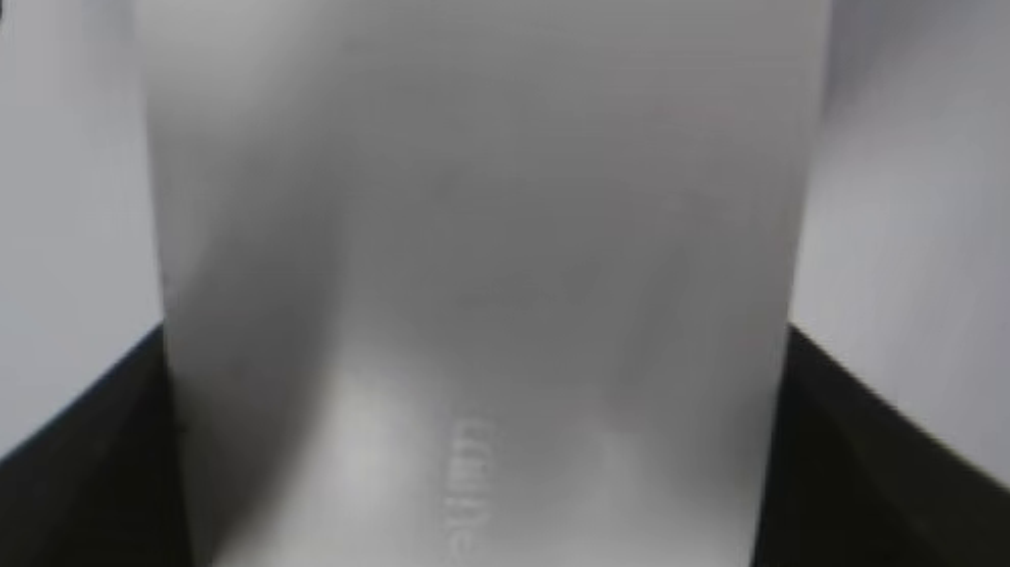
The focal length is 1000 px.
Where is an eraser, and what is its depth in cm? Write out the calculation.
Location: (474, 182)
Edges: (160, 255), (794, 255)
Span in pixels = 794 - 160 = 634 px
Real span ≈ 5.8 cm
Distance from the camera = focal length · real span / span in pixels = 1000 · 5.8 / 634 = 9.1 cm
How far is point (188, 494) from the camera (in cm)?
10.5
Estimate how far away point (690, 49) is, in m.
0.086
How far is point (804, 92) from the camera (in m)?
0.087
